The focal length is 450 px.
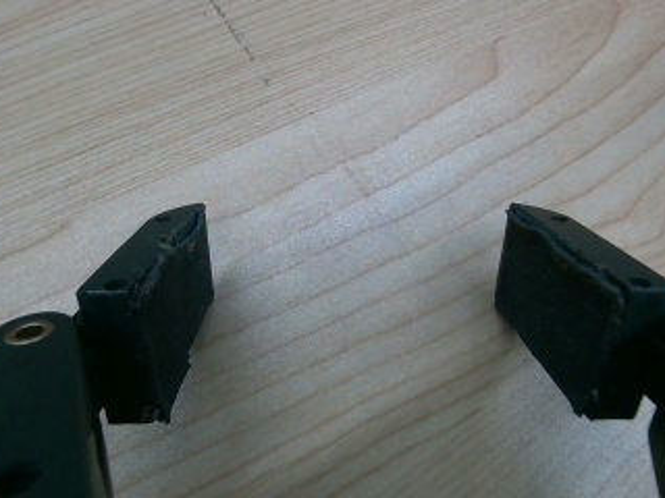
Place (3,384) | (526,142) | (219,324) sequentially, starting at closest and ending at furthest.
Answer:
1. (3,384)
2. (219,324)
3. (526,142)

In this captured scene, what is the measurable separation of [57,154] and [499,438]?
129mm

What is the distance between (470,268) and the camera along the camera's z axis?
0.355ft

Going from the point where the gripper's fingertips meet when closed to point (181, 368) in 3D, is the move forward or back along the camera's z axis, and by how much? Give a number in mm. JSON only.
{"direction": "back", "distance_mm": 29}

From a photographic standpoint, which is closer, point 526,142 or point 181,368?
point 181,368

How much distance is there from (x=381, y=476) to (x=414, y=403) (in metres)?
0.016

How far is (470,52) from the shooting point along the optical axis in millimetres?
140

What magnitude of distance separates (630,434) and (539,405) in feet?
0.062

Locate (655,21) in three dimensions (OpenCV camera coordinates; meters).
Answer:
(0.106, -0.075, 0.148)

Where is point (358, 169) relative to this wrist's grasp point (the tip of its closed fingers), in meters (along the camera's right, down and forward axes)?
(0.004, -0.017, 0.012)

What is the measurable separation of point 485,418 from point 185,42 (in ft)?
0.439

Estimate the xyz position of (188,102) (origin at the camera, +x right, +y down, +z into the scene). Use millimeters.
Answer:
(-41, -42, 129)

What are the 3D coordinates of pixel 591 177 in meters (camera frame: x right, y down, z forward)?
(0.069, -0.019, 0.121)

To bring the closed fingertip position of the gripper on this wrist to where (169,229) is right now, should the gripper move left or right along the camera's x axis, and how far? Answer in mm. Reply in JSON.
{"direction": "left", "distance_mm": 33}

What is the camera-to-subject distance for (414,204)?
116 millimetres

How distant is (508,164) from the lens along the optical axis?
0.400 ft

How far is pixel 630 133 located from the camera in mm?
128

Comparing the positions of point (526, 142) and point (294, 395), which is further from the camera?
point (526, 142)

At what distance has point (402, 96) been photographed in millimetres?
132

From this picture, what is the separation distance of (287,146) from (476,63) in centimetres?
6.5

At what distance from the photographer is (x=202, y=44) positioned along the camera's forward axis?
0.456ft

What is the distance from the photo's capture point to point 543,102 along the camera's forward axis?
132 millimetres

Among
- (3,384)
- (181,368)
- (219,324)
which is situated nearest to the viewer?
(3,384)

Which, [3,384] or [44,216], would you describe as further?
[44,216]

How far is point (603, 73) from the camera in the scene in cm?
13.8

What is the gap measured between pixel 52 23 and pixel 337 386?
143 mm

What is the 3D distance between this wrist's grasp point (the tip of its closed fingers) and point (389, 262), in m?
0.013
